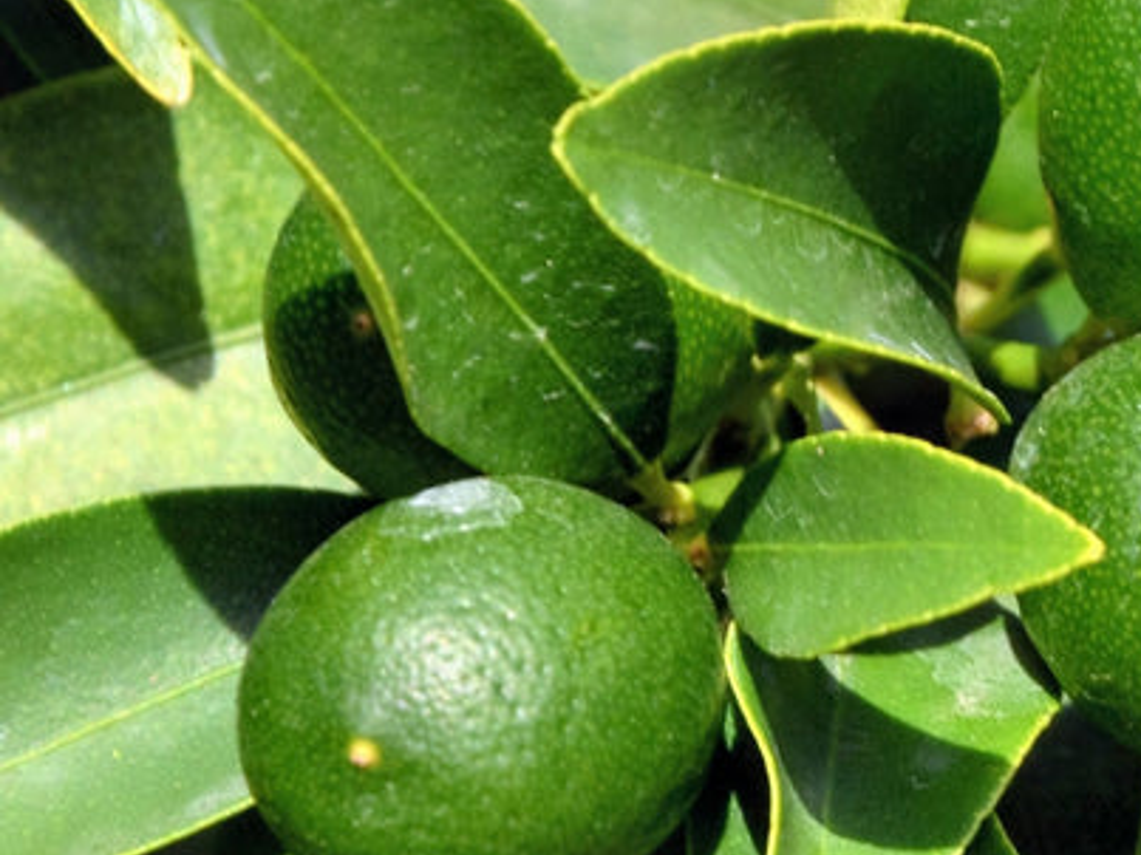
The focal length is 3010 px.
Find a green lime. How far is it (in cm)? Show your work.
Position in the image: (482, 700)
Edges: (261, 802), (709, 604)
Apparent size = √((709 − 261)² + (802 − 604)²) = 490 px
Real size ≈ 3.3 cm
Depth = focal length × real size ÷ apparent size = 3010 × 3.3 ÷ 490 = 20.3 cm
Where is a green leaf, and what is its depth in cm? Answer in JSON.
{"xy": [406, 137], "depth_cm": 20.2}
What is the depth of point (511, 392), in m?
0.21
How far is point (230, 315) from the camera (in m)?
0.26
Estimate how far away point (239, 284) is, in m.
0.26
